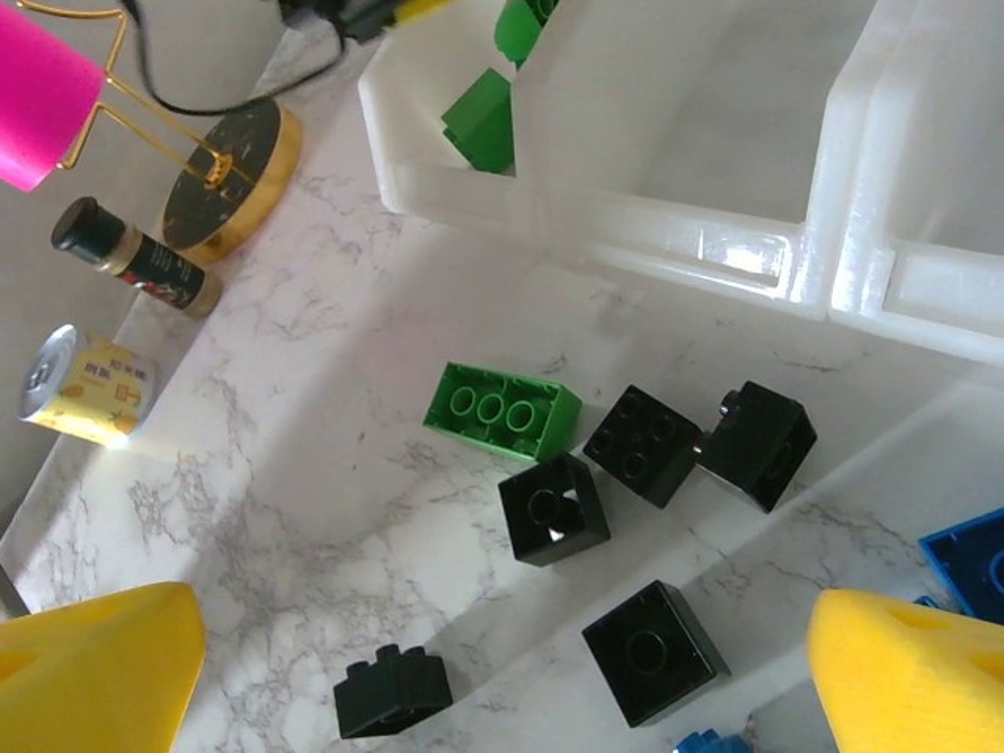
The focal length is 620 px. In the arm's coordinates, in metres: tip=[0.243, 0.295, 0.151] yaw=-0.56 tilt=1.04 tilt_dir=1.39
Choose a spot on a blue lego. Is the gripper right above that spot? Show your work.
Blue lego: at (963, 552)
Spot straight below the gripper: (722, 668)
Error right in the image ≈ 0.067 m
Error up in the image ≈ 0.025 m
Image right, in the arm's axes = (cos(yaw), sin(yaw)) = (cos(-0.56), sin(-0.56)) = (0.847, -0.531)
Image up, in the arm's axes = (-sin(yaw), cos(yaw)) = (0.531, 0.847)
Move = error right × image right + error up × image up = 0.067 × (0.847, -0.531) + 0.025 × (0.531, 0.847) = (0.070, -0.014) m
Target = tip + move = (0.243, 0.295) + (0.070, -0.014) = (0.313, 0.281) m
Length of the move = √(0.070² + (-0.014)²) = 0.071 m
Lined up (within 0.02 m)? 0.071 ≥ 0.02, so no
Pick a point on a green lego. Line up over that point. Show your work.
Green lego: at (518, 416)
Spot straight below the gripper: (722, 668)
Error right in the image ≈ -0.067 m
Error up in the image ≈ 0.097 m
Image right, in the arm's axes = (cos(yaw), sin(yaw)) = (cos(-0.56), sin(-0.56)) = (0.847, -0.531)
Image up, in the arm's axes = (-sin(yaw), cos(yaw)) = (0.531, 0.847)
Move = error right × image right + error up × image up = -0.067 × (0.847, -0.531) + 0.097 × (0.531, 0.847) = (-0.005, 0.118) m
Target = tip + move = (0.243, 0.295) + (-0.005, 0.118) = (0.238, 0.413) m
Length of the move = √((-0.005)² + 0.118²) = 0.118 m
Lined up to begin with (within 0.02 m)? 0.118 ≥ 0.02, so no
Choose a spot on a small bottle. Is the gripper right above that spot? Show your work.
Small bottle: at (88, 231)
Spot straight below the gripper: (722, 668)
Error right in the image ≈ -0.341 m
Error up in the image ≈ 0.265 m
Image right, in the arm's axes = (cos(yaw), sin(yaw)) = (cos(-0.56), sin(-0.56)) = (0.847, -0.531)
Image up, in the arm's axes = (-sin(yaw), cos(yaw)) = (0.531, 0.847)
Move = error right × image right + error up × image up = -0.341 × (0.847, -0.531) + 0.265 × (0.531, 0.847) = (-0.148, 0.406) m
Target = tip + move = (0.243, 0.295) + (-0.148, 0.406) = (0.095, 0.701) m
Length of the move = √((-0.148)² + 0.406²) = 0.432 m
Lined up (within 0.02 m)? 0.432 ≥ 0.02, so no
